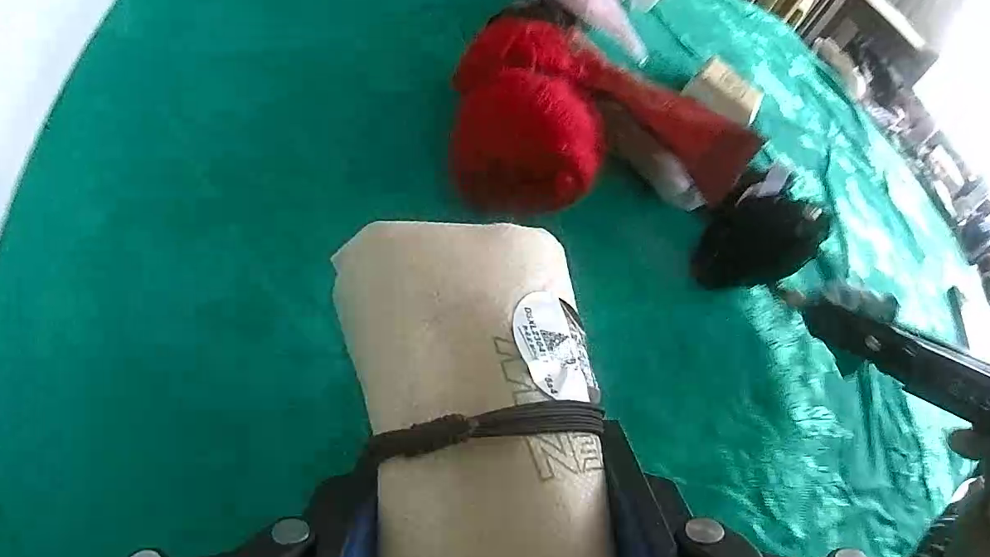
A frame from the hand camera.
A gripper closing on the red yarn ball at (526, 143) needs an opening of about sixty millimetres.
